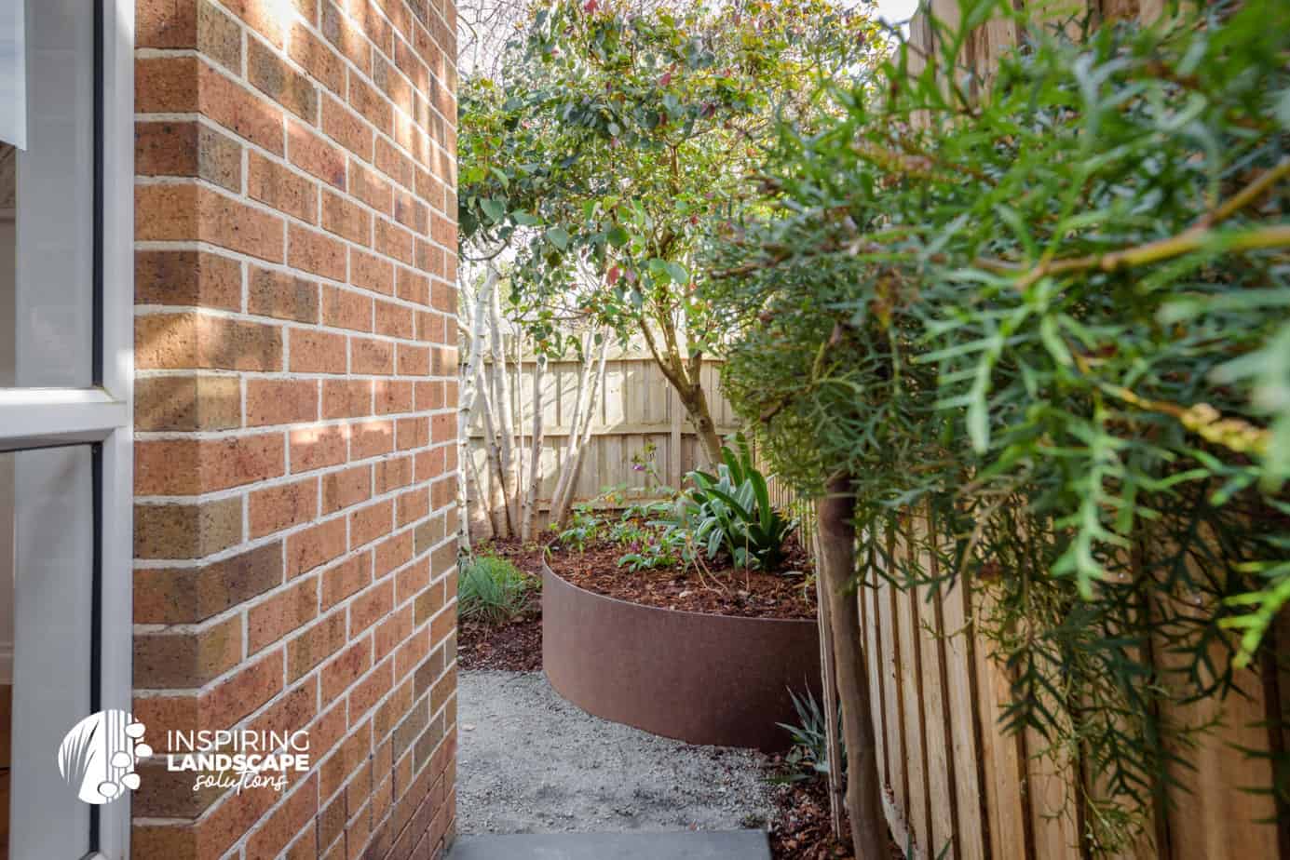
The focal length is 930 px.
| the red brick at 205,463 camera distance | 130 centimeters |
